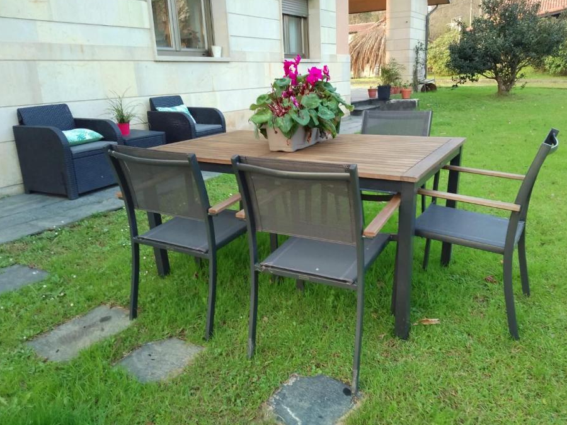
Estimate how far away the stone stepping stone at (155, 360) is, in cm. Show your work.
Edge pixels: (128, 374), (200, 346)
Real size ≈ 33.1 cm
Size in pixels = √((200 − 128)² + (374 − 346)²) = 77 px
Focal length ≈ 440 px
Distance = focal length × real size ÷ size in pixels = 440 × 33.1 ÷ 77 = 189.1 cm
